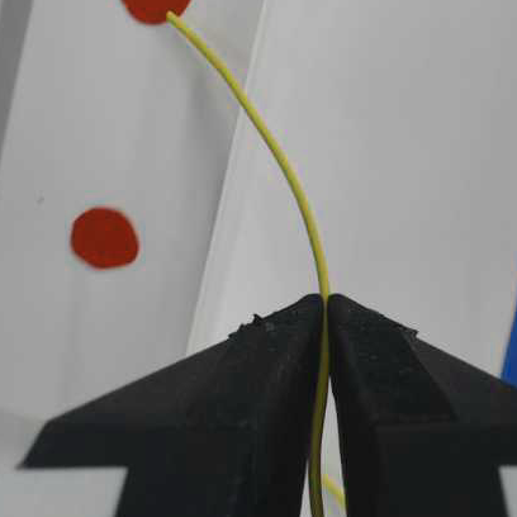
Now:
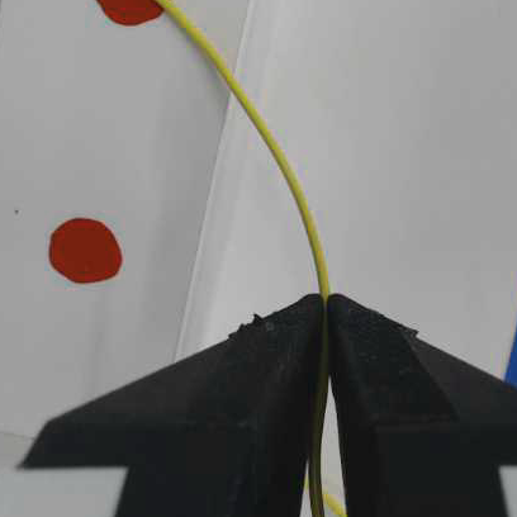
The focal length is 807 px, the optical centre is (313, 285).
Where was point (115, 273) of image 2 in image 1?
[133, 260]
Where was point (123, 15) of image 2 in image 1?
[146, 14]
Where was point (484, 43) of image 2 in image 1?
[481, 51]
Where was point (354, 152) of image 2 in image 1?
[358, 152]
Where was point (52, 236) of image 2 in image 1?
[73, 224]
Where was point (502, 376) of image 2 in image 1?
[500, 375]
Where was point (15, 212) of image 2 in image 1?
[38, 201]
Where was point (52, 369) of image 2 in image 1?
[70, 353]
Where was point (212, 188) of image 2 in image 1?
[225, 180]
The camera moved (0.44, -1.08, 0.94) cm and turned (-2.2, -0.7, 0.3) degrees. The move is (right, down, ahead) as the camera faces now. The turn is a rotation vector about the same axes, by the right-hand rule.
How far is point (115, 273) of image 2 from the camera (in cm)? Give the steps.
Same point in image 1: (133, 260)
Lens distortion: small
With the camera's turn undone = (133, 260) rotated by (2.2, 0.7, -0.3) degrees = (143, 230)
Parallax in y = 230 - 273 = -43 px
Pixels from centre = 230 - 285 = -55 px
Depth = (focal length * move down - pixels from centre * move ahead) / parallax = (807 * (-1.08) - (-55) * 0.94) / (-43) = (-871.56 - (-51.7)) / (-43) = -819.86 / (-43) = 19.1 cm
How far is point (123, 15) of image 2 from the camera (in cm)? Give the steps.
Same point in image 1: (146, 14)
Lens distortion: small
With the camera's turn undone = (146, 14) rotated by (2.2, 0.7, -0.3) degrees = (153, -19)
Parallax in y = -19 - 15 = -34 px
Pixels from centre = -19 - 285 = -304 px
Depth = (focal length * move down - pixels from centre * move ahead) / parallax = (807 * (-1.08) - (-304) * 0.94) / (-34) = (-871.56 - (-285.76)) / (-34) = -585.8 / (-34) = 17.2 cm
